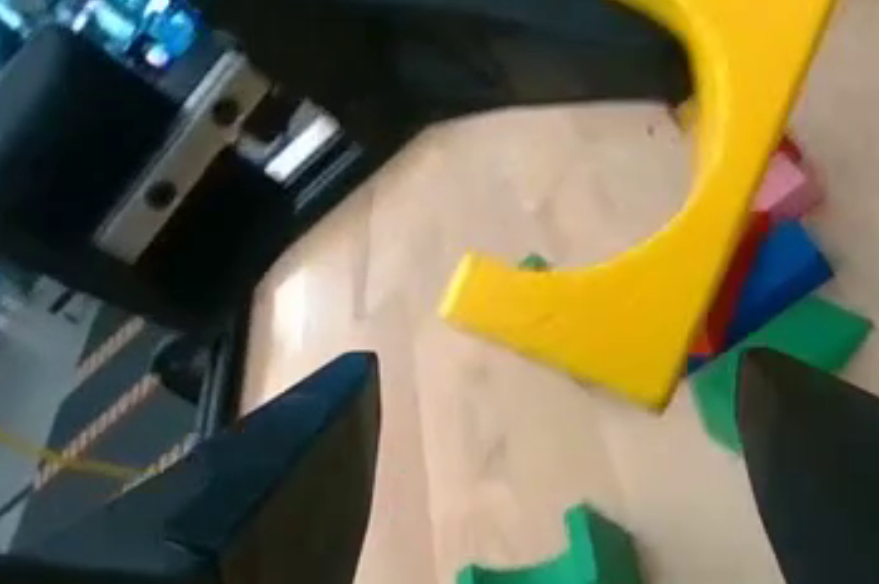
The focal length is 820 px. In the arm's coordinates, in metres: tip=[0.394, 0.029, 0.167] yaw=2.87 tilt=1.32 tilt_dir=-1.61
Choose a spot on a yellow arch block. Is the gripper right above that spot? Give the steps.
Yellow arch block: pixel (600, 318)
Going straight down, the gripper lands at: (568, 391)
Offset right in the image ≈ 0.012 m
Offset up in the image ≈ -0.002 m
Image right, in the arm's axes = (cos(yaw), sin(yaw)) = (cos(2.87), sin(2.87)) = (-0.963, 0.268)
Image up, in the arm's axes = (-sin(yaw), cos(yaw)) = (-0.268, -0.963)
Move = offset right * image right + offset up * image up = 0.012 * (-0.963, 0.268) + (-0.002) * (-0.268, -0.963) = (-0.011, 0.005) m
Goal = tip + move = (0.394, 0.029) + (-0.011, 0.005) = (0.383, 0.034) m
Length of the move = sqrt((-0.011)^2 + 0.005^2) = 0.012 m
Lined up (within 0.02 m)? 0.012 < 0.02, so yes
